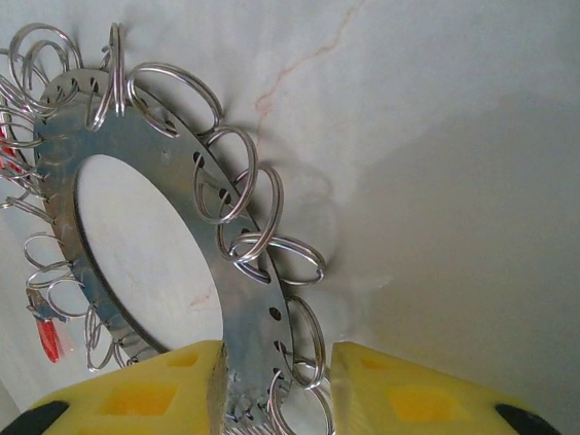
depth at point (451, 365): 8.4 centimetres.
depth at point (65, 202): 16.4 centimetres.
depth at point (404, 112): 6.9 centimetres.
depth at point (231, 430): 14.8 centimetres.
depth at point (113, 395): 6.7 centimetres.
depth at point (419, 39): 6.3 centimetres.
